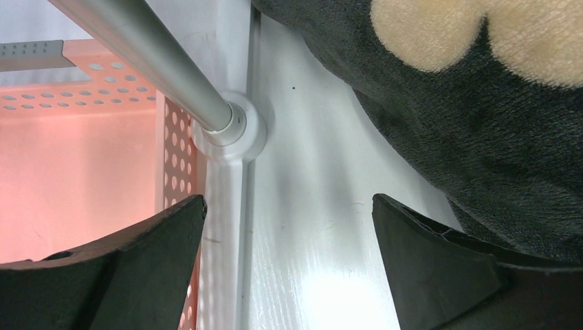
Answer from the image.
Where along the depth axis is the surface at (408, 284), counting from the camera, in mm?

104 millimetres.

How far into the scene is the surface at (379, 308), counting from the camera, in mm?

229 millimetres.

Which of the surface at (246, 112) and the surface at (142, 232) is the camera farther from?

The surface at (246, 112).

